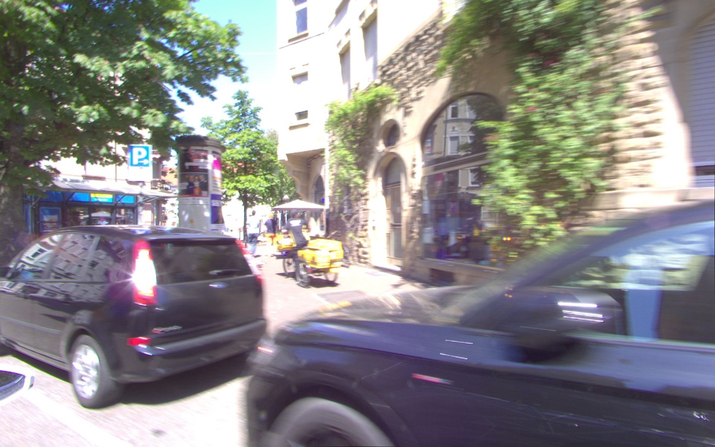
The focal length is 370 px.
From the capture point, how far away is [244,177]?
21866 mm

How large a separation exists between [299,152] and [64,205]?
9.37 metres

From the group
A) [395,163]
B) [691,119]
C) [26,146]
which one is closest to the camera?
[691,119]

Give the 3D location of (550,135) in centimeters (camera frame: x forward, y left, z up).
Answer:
(483, -254, 120)

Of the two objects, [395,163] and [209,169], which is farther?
[209,169]

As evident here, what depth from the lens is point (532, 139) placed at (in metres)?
5.66

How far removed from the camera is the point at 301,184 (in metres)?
17.0

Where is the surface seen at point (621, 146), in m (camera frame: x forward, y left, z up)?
(4.65, -3.36, 1.02)

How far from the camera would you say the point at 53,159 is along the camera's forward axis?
1031cm

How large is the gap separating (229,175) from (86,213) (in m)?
7.44

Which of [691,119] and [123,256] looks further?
[691,119]

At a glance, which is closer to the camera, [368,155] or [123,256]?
[123,256]

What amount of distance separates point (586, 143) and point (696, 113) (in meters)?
1.28

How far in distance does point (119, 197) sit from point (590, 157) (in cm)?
1757

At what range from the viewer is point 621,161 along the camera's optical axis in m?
4.70

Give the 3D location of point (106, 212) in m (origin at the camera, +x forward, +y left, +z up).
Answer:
(16.01, 11.02, 0.73)

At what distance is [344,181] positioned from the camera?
37.5 ft

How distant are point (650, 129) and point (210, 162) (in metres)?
11.1

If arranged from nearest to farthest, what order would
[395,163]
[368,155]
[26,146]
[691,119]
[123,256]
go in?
[123,256], [691,119], [26,146], [395,163], [368,155]

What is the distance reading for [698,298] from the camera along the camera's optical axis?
2238 millimetres

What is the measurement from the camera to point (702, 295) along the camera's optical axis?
2.24 m

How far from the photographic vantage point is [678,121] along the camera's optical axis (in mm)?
4354

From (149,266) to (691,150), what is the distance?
19.8 ft
